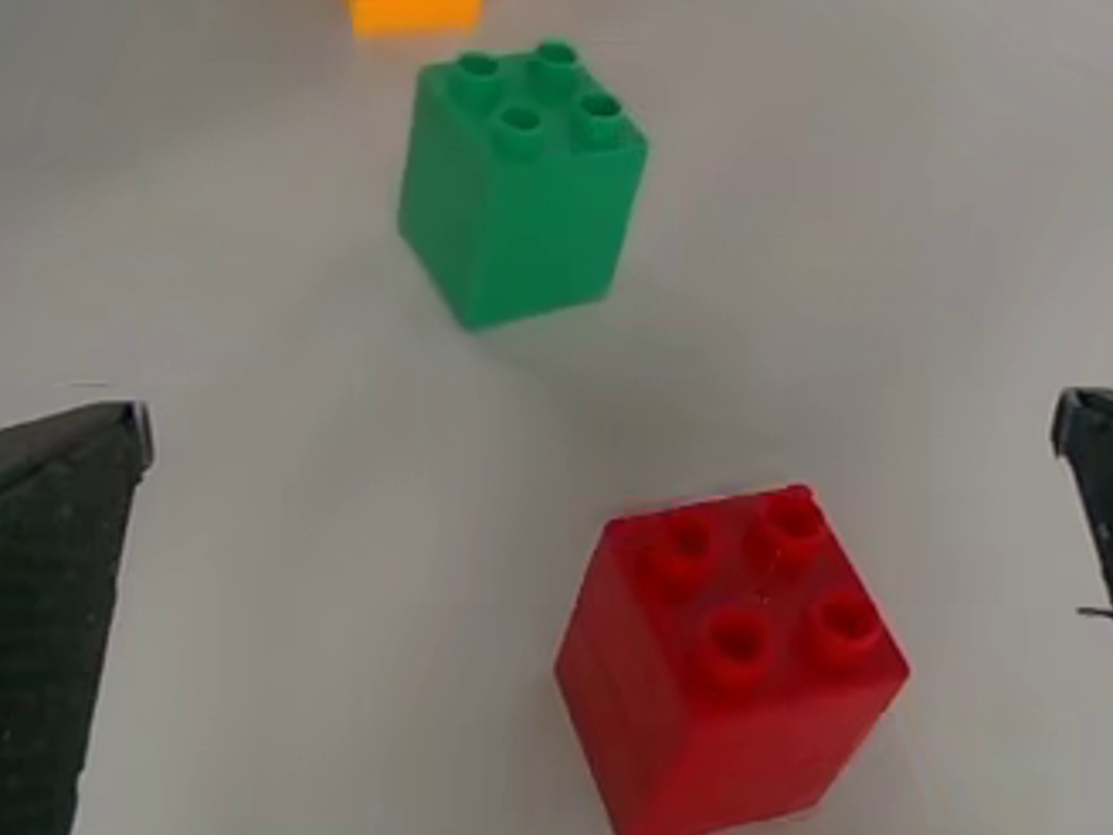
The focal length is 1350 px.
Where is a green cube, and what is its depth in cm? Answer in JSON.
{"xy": [520, 181], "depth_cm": 22.6}
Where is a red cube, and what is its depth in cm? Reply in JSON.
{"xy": [731, 663], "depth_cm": 16.3}
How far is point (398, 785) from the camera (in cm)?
18.5
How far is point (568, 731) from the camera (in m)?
0.20
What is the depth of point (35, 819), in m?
0.08
